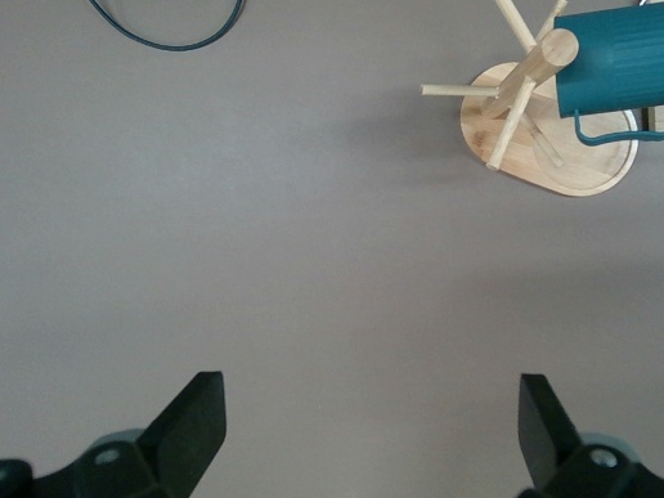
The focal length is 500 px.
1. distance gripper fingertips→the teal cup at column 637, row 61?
31.1 cm.
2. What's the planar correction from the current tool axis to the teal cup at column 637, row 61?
17.7 cm to the right; 15.5 cm up.
